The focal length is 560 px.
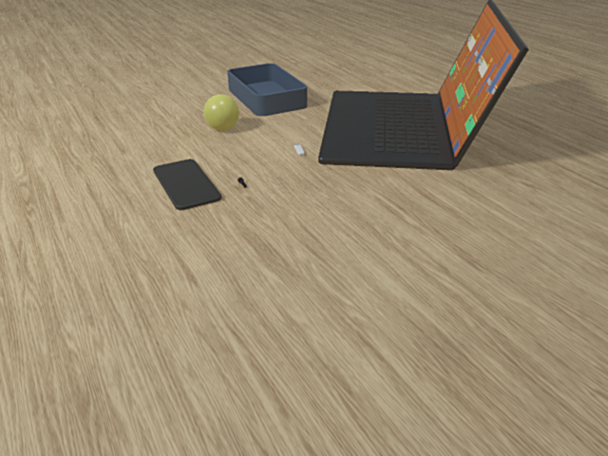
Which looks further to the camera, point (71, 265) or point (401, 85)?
point (401, 85)

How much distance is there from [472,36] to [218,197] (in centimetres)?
61.5

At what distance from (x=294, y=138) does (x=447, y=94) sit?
0.32m

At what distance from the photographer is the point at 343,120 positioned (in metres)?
1.08

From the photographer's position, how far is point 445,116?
1075 mm

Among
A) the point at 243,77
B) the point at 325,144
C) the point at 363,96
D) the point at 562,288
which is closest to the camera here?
the point at 562,288

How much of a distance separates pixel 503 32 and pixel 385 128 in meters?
0.26

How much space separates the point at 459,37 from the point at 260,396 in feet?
4.51

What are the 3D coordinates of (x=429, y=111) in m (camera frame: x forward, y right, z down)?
(1.110, 0.248, -0.230)

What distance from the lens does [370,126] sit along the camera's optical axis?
3.453 feet

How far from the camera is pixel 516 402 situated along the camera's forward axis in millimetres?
532

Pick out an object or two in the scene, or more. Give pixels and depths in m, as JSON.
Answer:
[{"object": "phone", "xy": [186, 184], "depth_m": 0.879}, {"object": "ball", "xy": [221, 112], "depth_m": 1.030}, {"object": "laptop", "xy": [427, 116], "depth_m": 1.090}, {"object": "tray", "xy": [267, 84], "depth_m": 1.286}]

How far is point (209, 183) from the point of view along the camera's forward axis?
88.1 centimetres

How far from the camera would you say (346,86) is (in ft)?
4.18

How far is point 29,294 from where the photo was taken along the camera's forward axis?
0.67 metres

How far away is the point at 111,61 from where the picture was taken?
1.46m

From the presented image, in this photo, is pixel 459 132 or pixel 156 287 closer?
pixel 156 287

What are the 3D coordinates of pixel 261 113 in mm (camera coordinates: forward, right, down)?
(1129, -85, -230)
